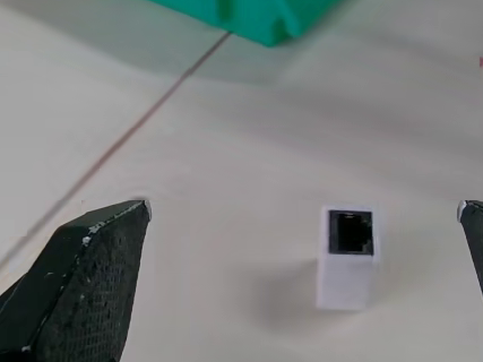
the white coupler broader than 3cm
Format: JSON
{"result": false}
